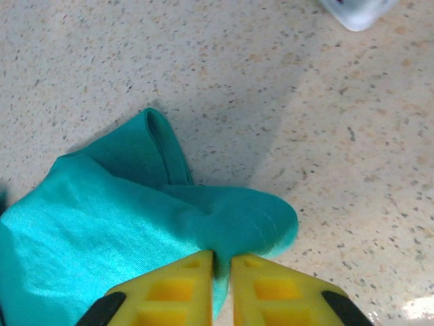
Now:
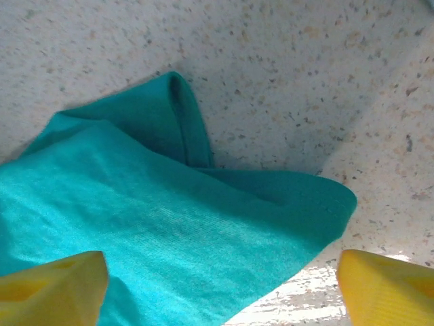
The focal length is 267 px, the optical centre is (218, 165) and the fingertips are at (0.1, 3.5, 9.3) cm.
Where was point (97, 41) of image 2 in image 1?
[90, 94]
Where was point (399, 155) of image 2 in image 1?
[346, 145]
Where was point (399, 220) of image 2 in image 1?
[358, 203]
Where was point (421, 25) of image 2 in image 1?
[339, 38]
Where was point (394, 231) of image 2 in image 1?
[356, 214]
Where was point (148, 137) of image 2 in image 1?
[134, 165]
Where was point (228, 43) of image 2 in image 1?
[192, 78]
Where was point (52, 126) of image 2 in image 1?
[52, 169]
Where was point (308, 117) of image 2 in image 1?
[264, 126]
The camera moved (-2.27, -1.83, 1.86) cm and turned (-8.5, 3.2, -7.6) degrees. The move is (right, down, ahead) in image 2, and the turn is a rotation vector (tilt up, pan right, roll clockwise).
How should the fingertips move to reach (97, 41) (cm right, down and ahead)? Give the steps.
Match in image 1: (90, 94)
Lens distortion: small
With the camera's turn undone = (90, 94) rotated by (8.5, -3.2, 7.6) degrees = (77, 27)
Shift in x = 77 - 97 = -20 px
Pixels from centre = 77 - 218 = -141 px
Depth = (focal length * move right - pixels from centre * move ahead) / shift = (267 * (-2.27) - (-141) * 1.86) / (-20) = (-606.09 - (-262.26)) / (-20) = -343.83 / (-20) = 17.2 cm
Right of the camera = (x - centre x) * depth / focal length = (97 - 218) * 17.2 / 267 = -7.8 cm
Down from the camera = (y - centre y) * depth / focal length = (41 - 165) * 17.2 / 267 = -8.0 cm
From the fingertips = (right, down, depth) - fingertips = (-7.8, -8.0, 17.2) - (0.1, 3.5, 9.3) = (-7.9, -11.5, 7.9) cm
Between the fingers? no
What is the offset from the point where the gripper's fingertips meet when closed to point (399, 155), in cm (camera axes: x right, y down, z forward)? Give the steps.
Match in image 1: (346, 145)
Lens distortion: small
With the camera's turn undone = (346, 145) rotated by (8.5, -3.2, 7.6) degrees = (334, 122)
Shift in x = 334 - 399 = -65 px
Pixels from centre = 334 - 218 = 116 px
Depth = (focal length * move right - pixels from centre * move ahead) / shift = (267 * (-2.27) - 116 * 1.86) / (-65) = (-606.09 - 215.76) / (-65) = -821.85 / (-65) = 12.6 cm
Right of the camera: about 8.7 cm
Down from the camera: about -0.5 cm
From the fingertips = (right, down, depth) - fingertips = (8.7, -0.5, 12.6) - (0.1, 3.5, 9.3) = (8.6, -4.0, 3.3) cm
Between the fingers? no
